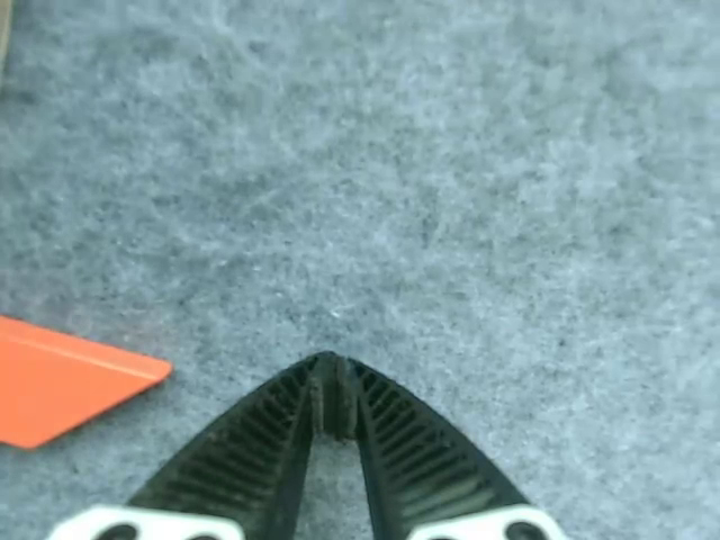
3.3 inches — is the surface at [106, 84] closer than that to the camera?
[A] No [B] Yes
[A]

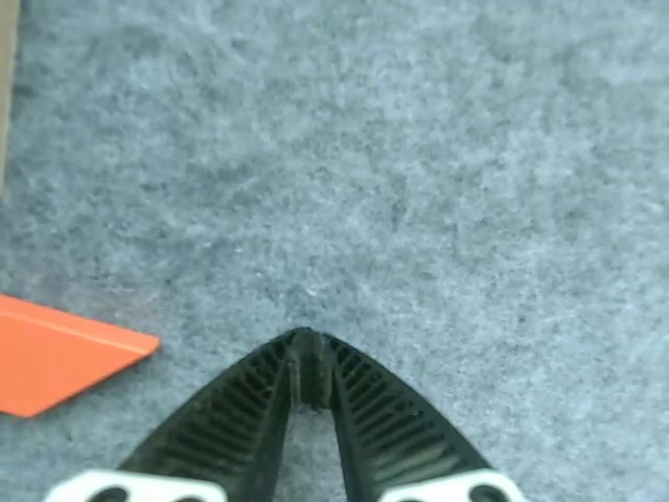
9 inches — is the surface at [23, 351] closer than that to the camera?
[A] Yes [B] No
[A]

